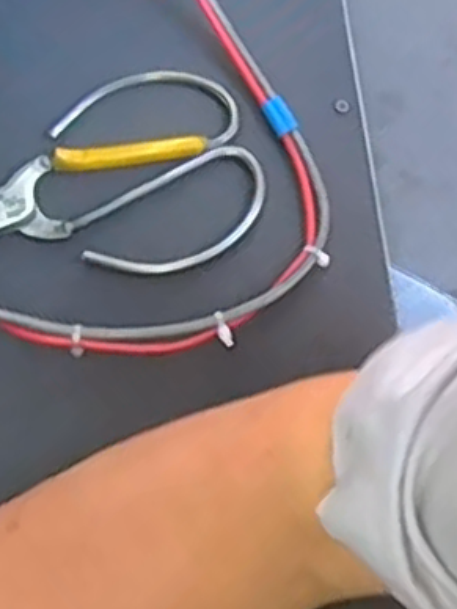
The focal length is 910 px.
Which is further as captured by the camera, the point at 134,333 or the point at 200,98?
the point at 200,98

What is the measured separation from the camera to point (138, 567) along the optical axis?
31.0 centimetres

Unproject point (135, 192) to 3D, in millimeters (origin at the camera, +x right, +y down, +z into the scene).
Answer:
(-43, -52, 419)

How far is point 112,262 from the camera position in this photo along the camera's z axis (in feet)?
1.35

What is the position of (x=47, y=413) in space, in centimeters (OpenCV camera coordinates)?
(-7.6, 4.5, 40.3)

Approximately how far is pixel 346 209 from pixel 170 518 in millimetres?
167

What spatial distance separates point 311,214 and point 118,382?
0.11 meters

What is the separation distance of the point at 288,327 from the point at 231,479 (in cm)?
10.3

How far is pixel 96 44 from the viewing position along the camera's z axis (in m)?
0.46

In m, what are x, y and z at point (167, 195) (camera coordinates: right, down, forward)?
(-0.028, -0.051, 0.419)

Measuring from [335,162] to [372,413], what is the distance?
176 mm

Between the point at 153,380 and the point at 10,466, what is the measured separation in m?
0.07

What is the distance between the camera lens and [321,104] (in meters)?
0.43

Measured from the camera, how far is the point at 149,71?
0.44m

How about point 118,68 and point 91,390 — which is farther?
point 118,68

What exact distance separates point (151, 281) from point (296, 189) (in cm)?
7.9

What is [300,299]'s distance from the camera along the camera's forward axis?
15.73 inches

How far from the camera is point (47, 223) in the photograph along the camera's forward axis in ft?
1.36

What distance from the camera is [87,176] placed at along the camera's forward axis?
0.42 meters

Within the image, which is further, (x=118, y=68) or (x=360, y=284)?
(x=118, y=68)

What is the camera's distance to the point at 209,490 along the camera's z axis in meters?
0.31
